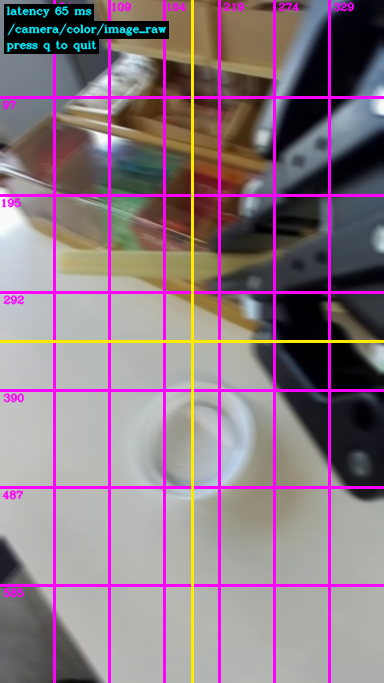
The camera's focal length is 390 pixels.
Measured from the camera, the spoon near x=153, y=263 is 17.7 centimeters away.
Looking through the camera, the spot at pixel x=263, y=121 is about 12.1 centimeters away.
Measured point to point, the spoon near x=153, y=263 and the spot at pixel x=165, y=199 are 21.5 centimeters apart.
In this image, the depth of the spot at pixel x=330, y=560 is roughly 25.9 centimeters.
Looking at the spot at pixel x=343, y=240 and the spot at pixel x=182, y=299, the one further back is the spot at pixel x=182, y=299.
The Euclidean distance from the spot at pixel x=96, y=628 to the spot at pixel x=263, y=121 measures 31.0 centimeters.
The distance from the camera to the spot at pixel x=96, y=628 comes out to 26.3 centimeters.
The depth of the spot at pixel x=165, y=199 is 36.9 centimeters.
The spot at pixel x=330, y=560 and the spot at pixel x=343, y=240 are 25.2 centimeters apart.
